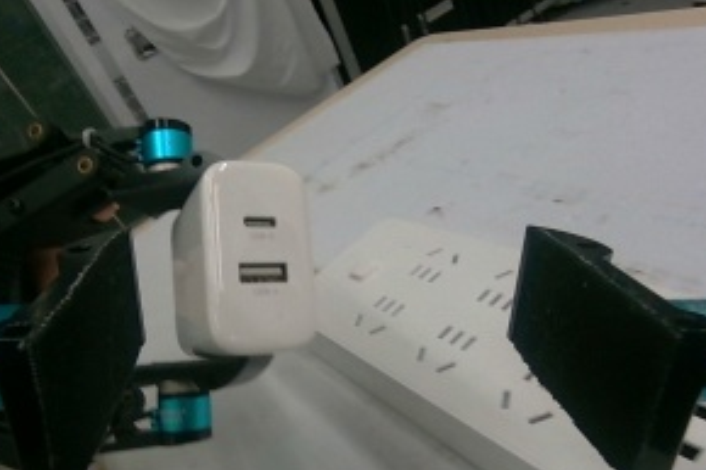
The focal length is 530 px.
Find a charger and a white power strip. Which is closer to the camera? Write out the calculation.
Charger: pixel (244, 261), depth ≈ 13.1 cm
White power strip: pixel (415, 288), depth ≈ 25.1 cm
Depths: 13.1 < 25.1
Closer: charger
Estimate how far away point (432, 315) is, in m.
0.23
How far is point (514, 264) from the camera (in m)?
0.23
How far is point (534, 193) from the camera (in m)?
0.31
